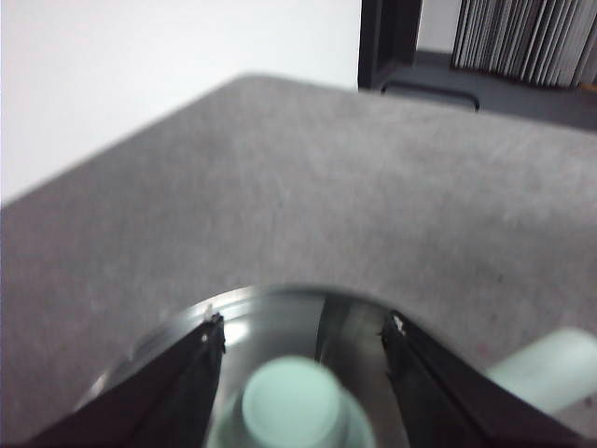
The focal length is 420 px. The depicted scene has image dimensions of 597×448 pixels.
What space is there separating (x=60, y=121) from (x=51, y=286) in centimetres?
24.8

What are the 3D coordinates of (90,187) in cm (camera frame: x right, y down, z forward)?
(-26.6, -4.7, 52.8)

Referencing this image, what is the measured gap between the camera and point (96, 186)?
52.9 centimetres

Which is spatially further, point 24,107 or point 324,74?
point 324,74

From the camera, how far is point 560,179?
0.538 m

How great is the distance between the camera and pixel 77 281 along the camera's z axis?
0.402m

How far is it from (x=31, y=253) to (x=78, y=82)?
242 millimetres

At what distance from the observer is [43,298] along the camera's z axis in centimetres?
38.6

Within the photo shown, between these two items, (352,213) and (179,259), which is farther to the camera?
(352,213)

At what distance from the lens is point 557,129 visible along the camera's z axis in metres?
0.645

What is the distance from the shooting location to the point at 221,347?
4.65 inches

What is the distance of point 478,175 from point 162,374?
20.87 inches

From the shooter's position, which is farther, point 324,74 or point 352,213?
point 324,74

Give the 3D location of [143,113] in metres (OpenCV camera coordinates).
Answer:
(-0.250, -0.172, 0.656)

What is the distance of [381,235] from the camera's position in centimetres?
45.4

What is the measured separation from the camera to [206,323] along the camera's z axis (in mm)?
111

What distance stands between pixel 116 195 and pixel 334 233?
0.883 ft
